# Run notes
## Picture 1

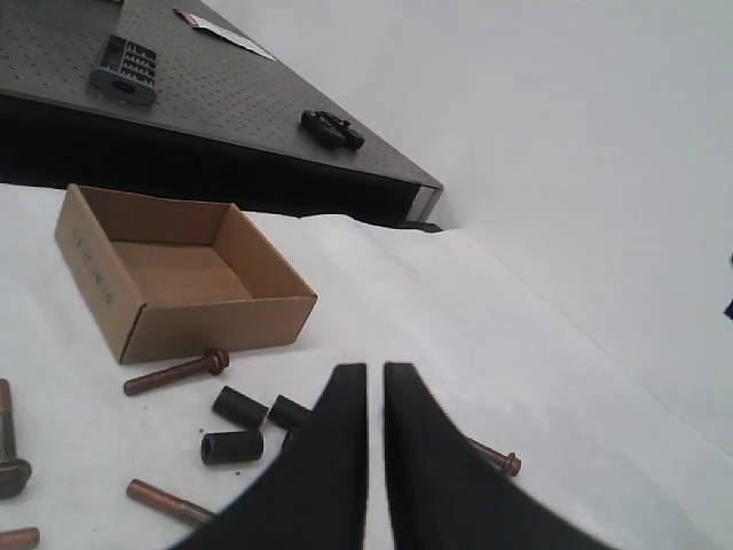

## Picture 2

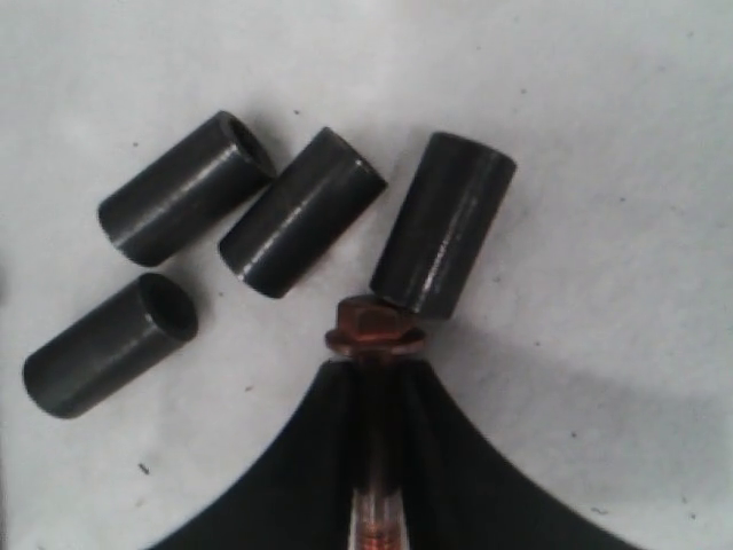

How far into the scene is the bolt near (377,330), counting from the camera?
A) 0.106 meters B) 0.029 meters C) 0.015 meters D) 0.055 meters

A

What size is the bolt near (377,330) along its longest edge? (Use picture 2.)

0.016 meters.

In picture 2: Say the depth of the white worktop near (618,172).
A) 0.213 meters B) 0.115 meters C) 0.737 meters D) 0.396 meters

B

